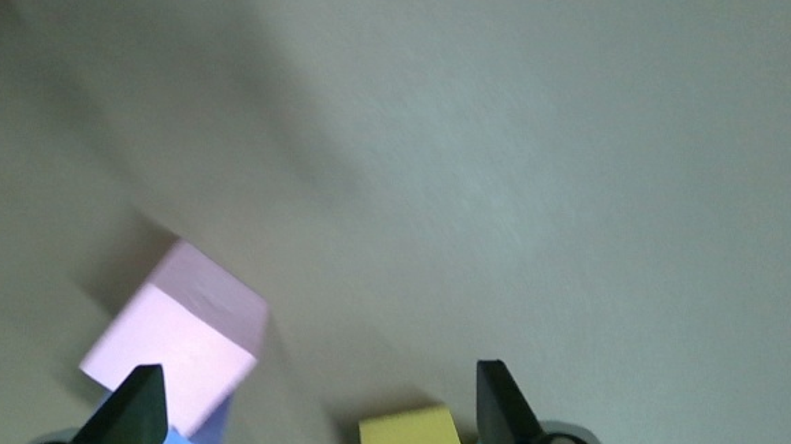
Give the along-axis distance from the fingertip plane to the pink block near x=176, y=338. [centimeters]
8.2cm
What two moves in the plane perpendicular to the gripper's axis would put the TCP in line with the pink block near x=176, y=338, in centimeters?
Left: 7.3cm / down: 2.6cm
